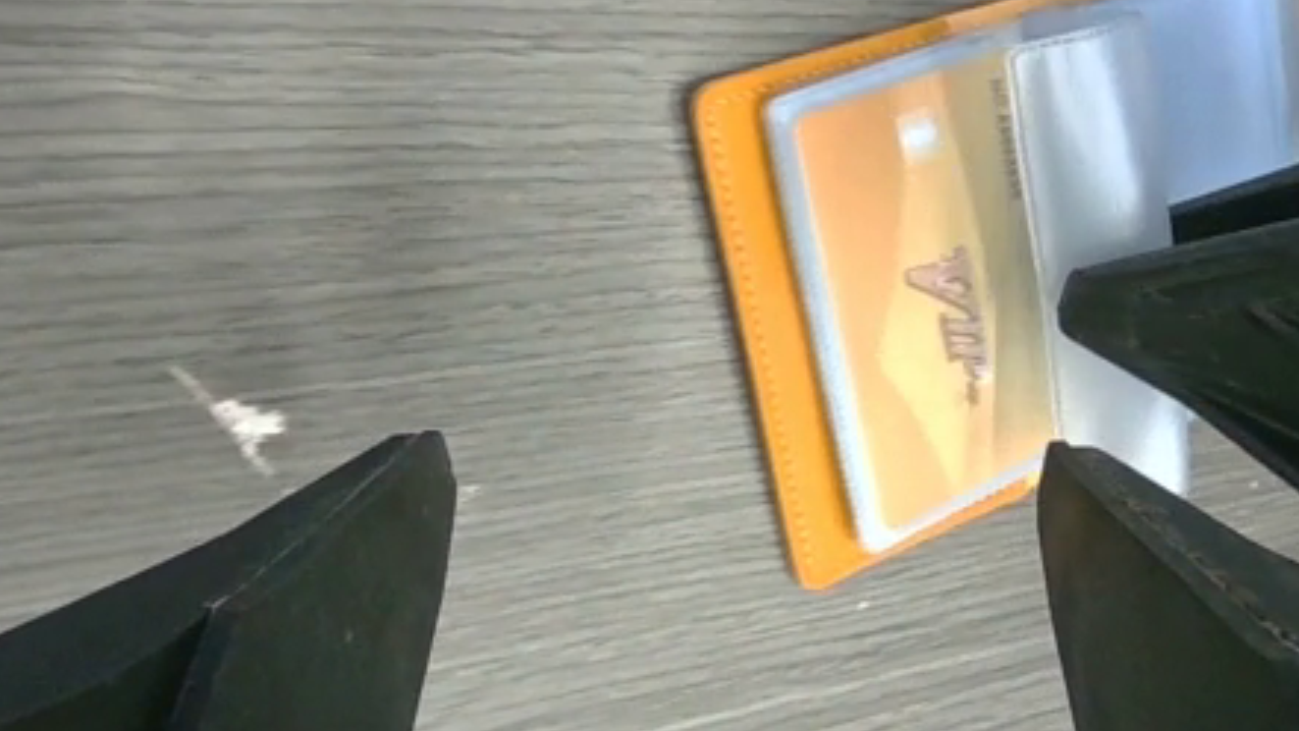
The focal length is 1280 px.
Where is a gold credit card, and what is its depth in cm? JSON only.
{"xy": [896, 172], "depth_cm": 24.8}
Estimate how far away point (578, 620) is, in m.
0.240
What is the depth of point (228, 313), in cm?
20.2
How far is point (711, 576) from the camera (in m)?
0.251
